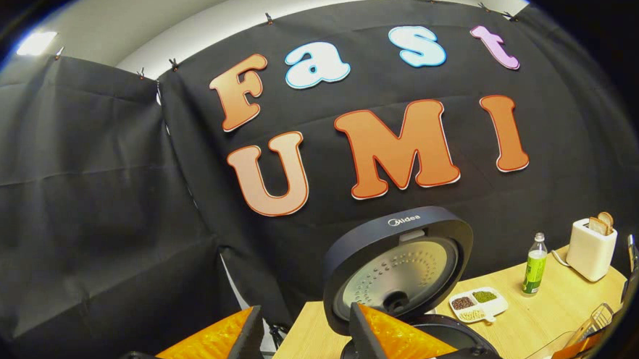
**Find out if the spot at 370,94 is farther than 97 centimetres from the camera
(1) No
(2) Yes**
(1) No

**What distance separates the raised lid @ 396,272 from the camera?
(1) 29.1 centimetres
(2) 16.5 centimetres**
(1) 29.1 centimetres

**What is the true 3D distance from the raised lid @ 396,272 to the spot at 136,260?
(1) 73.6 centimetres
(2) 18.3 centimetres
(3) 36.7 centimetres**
(1) 73.6 centimetres

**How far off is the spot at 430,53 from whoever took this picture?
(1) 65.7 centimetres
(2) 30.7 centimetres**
(1) 65.7 centimetres

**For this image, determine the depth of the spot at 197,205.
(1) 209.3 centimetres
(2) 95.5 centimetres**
(2) 95.5 centimetres

